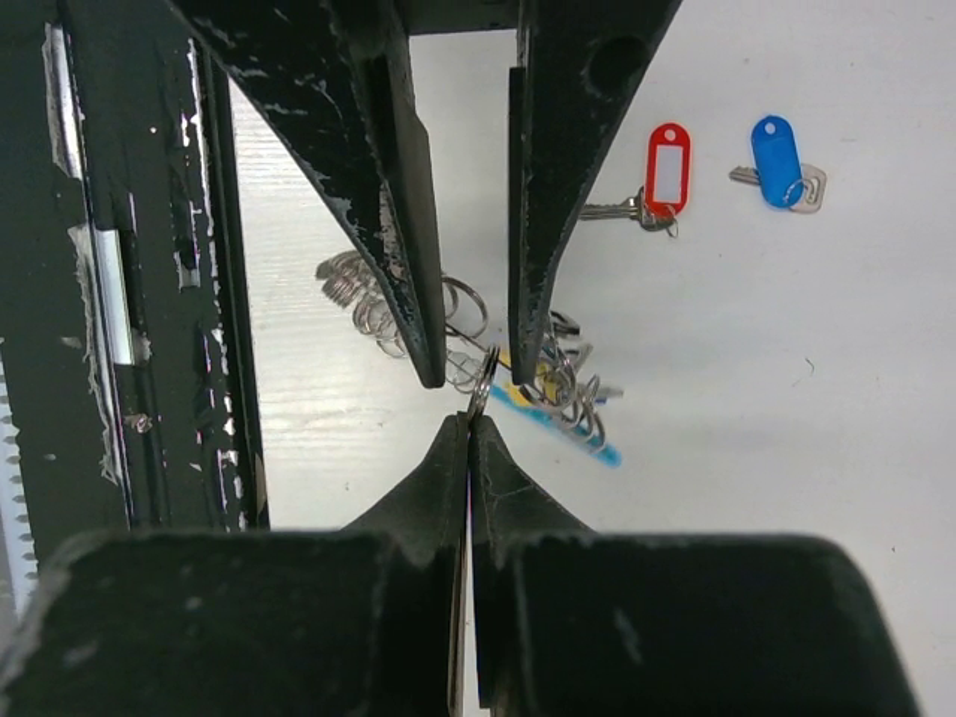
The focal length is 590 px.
> How far to go forward till I'm level with the blue key? Use a full sentence.
Counting only the direction the gripper points, the blue key is ahead of the jaw tips by 20.1 cm.
> Which way is the blue key from the gripper, left or right? Use a full sentence.
Relative to my fingers, the blue key is on my right.
